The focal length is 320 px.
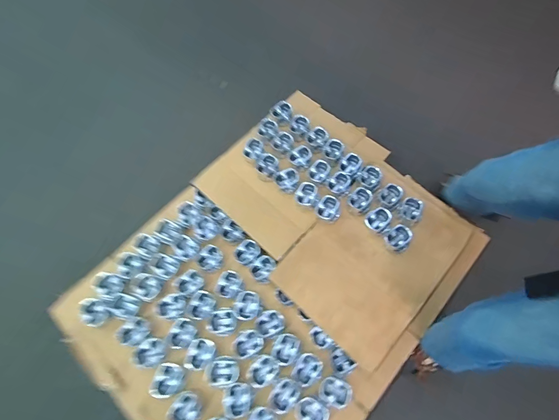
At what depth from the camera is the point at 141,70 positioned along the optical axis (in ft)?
3.115

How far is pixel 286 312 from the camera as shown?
94.6cm

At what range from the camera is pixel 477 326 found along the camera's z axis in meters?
0.587

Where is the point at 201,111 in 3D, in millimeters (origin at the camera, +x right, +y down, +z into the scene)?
(-249, -322, 1056)

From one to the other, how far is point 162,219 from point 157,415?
0.529 meters

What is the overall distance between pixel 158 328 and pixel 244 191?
0.466 m

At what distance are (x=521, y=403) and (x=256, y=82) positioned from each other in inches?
45.85

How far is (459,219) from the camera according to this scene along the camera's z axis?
37.93 inches

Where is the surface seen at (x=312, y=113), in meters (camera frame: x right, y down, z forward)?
(0.130, -0.378, 1.236)

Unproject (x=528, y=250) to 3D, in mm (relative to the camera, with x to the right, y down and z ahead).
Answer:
(747, 121, 912)

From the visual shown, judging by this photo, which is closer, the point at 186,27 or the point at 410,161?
the point at 186,27

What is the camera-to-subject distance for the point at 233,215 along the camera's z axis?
1.045 meters

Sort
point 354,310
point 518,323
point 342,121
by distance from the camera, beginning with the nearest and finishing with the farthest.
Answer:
point 518,323
point 354,310
point 342,121

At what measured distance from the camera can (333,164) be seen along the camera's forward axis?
3.485 feet

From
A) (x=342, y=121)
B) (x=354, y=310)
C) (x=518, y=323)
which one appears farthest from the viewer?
(x=342, y=121)

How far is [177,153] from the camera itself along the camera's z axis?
42.35 inches

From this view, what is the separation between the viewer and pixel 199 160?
1.108 metres

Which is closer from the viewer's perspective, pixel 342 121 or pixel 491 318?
pixel 491 318

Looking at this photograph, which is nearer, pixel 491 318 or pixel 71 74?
pixel 491 318

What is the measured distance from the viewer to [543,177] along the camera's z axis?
1.679 ft

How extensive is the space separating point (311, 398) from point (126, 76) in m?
1.012

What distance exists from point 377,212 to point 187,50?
0.733 metres

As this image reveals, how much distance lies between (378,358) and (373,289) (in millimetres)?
170
